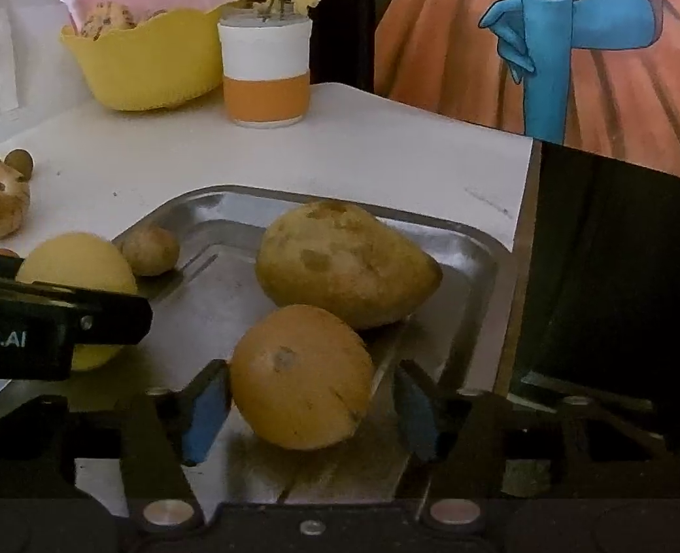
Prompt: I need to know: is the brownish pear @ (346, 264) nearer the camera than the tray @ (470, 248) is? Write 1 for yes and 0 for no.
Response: 1

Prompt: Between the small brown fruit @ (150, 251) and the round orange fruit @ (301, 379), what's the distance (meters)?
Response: around 0.145 m

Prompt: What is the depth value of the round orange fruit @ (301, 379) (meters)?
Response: around 0.123 m

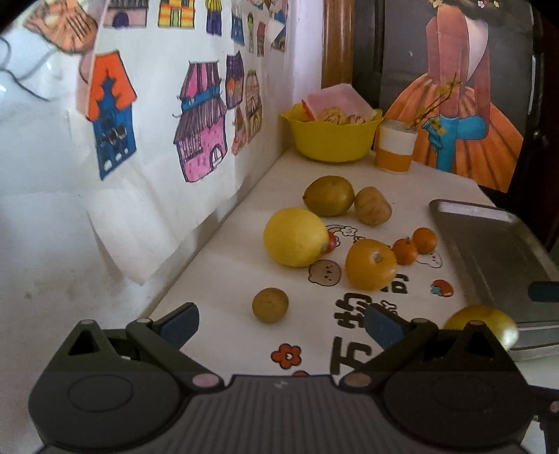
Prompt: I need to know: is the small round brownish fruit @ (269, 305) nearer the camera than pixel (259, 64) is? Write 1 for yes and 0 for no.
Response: 1

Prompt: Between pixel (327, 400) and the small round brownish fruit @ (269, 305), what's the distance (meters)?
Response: around 0.142 m

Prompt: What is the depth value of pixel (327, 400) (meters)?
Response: around 0.050 m

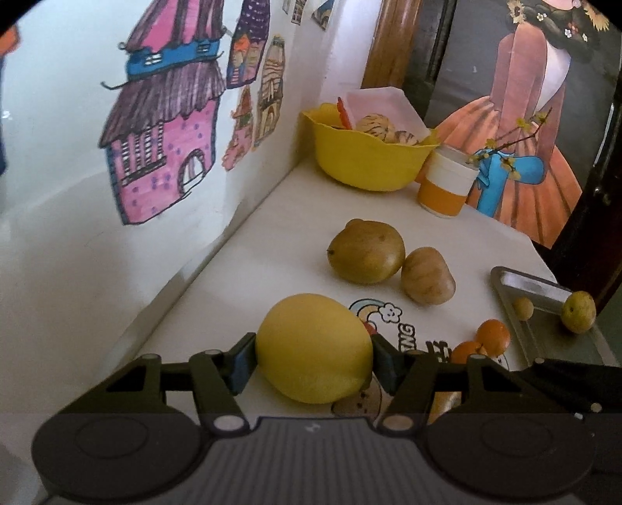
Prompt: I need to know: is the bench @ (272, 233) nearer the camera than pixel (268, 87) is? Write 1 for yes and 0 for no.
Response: 0

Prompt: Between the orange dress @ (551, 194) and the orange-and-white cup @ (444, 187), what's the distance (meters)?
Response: around 0.609 m

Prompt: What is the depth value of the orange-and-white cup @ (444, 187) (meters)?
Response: around 0.399 m

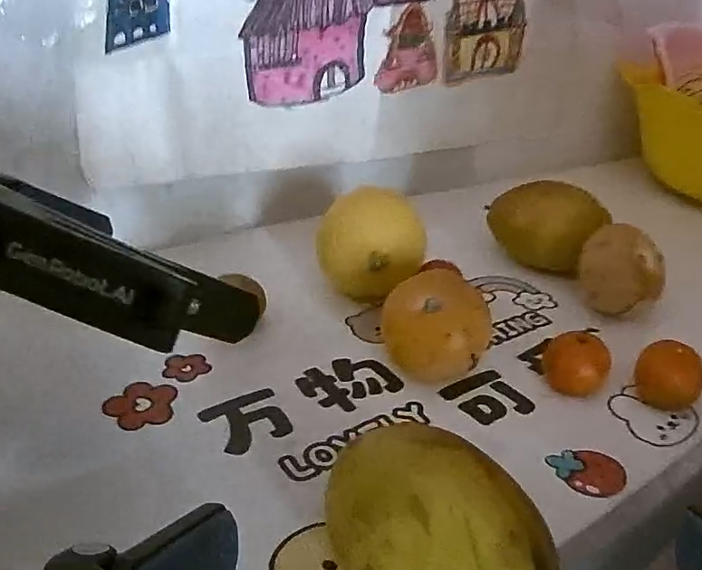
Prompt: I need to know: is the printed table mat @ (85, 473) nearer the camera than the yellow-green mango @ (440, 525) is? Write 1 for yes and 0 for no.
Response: 0

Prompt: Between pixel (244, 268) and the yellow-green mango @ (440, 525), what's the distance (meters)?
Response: around 0.244 m

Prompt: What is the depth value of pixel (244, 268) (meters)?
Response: around 0.377 m

